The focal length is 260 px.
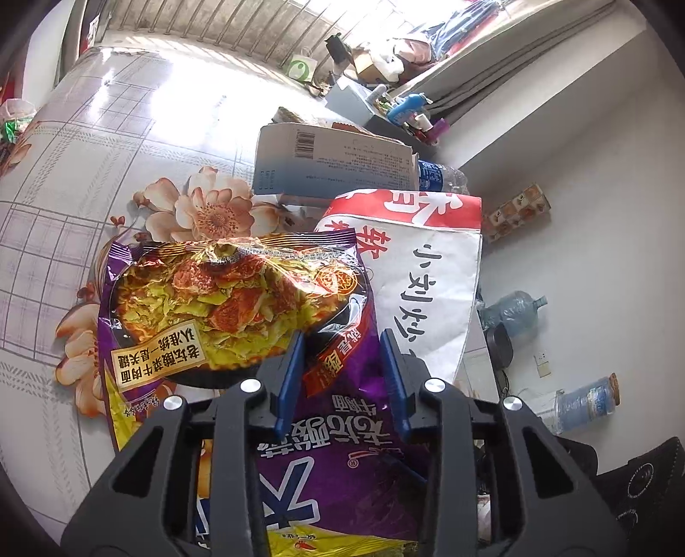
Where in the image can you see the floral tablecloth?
(107, 180)

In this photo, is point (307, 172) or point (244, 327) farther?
point (307, 172)

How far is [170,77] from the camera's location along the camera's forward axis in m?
0.238

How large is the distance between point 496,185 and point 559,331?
1091 mm

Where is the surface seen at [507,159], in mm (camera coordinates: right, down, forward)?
(1011, -693, 1296)

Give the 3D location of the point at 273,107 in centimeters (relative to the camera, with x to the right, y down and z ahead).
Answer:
(-11.4, -26.2, 35.1)

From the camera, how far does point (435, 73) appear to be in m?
1.080

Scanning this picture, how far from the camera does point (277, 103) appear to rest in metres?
0.365

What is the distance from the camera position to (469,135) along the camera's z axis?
4.122ft

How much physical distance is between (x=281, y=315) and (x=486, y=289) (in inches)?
76.73

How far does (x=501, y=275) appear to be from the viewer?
165.6 centimetres

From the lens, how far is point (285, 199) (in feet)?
0.778

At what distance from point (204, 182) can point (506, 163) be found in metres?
1.708

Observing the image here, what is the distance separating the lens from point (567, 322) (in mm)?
1246

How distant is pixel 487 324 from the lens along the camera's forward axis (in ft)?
4.799

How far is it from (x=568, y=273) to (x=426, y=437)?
6.189 feet

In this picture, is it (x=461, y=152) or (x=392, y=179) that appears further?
(x=461, y=152)

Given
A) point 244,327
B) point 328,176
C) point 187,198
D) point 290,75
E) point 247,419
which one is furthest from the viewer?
point 290,75
